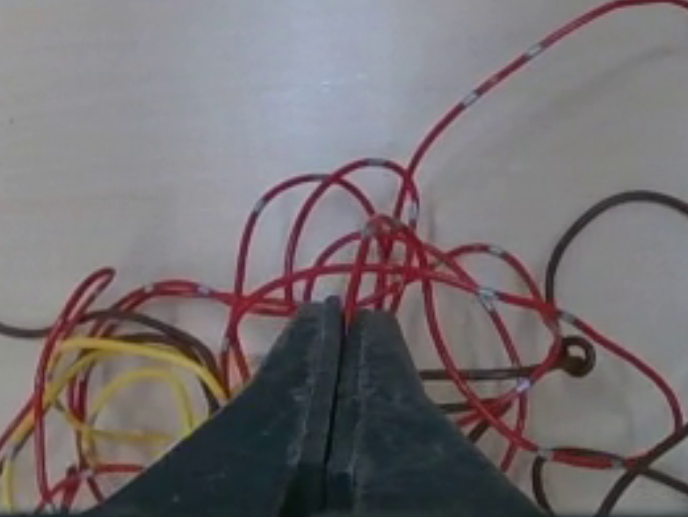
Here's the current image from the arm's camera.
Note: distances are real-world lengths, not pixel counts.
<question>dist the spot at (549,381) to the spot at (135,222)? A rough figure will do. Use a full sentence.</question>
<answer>The spot at (549,381) and the spot at (135,222) sit about 9 cm from each other.</answer>
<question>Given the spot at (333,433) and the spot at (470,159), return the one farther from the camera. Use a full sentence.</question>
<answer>Depth comparison of the spot at (333,433) and the spot at (470,159): the farther is the spot at (470,159).</answer>
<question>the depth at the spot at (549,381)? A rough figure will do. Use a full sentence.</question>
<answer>The distance from the camera to the spot at (549,381) is 21 cm.</answer>
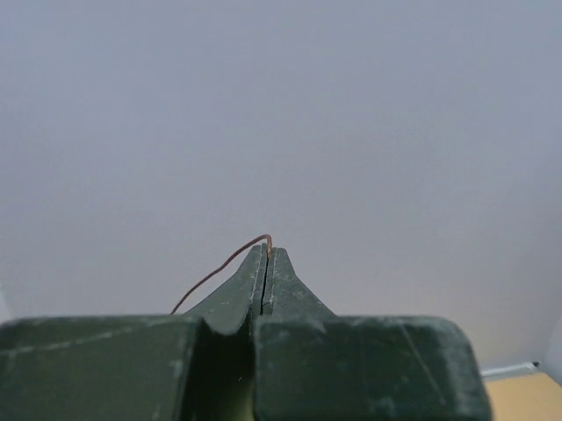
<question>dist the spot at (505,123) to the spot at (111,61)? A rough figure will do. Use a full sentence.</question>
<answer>The spot at (505,123) and the spot at (111,61) sit about 66 cm from each other.</answer>
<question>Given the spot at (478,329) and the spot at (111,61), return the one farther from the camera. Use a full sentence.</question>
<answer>Depth comparison of the spot at (478,329) and the spot at (111,61): the farther is the spot at (478,329).</answer>
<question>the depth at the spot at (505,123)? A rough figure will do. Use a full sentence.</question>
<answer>The distance from the camera to the spot at (505,123) is 62 cm.</answer>
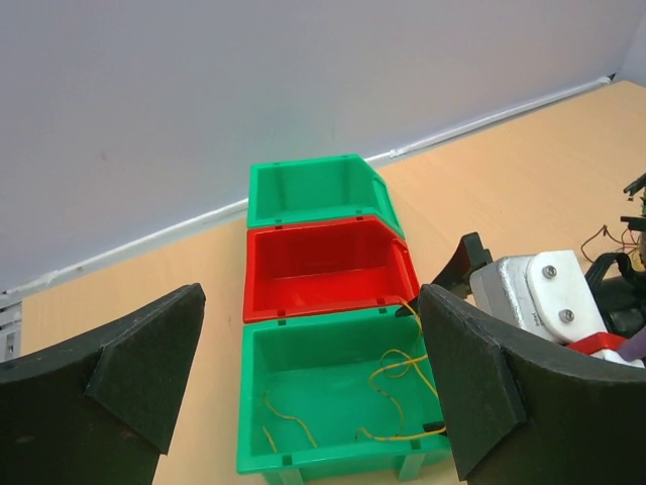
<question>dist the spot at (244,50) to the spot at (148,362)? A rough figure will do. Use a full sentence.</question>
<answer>The spot at (244,50) and the spot at (148,362) sit about 44 cm from each other.</answer>
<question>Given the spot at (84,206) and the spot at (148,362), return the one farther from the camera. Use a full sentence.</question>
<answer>Depth comparison of the spot at (84,206) and the spot at (148,362): the farther is the spot at (84,206).</answer>
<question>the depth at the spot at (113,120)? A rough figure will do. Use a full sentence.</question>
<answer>The distance from the camera to the spot at (113,120) is 44 cm.</answer>
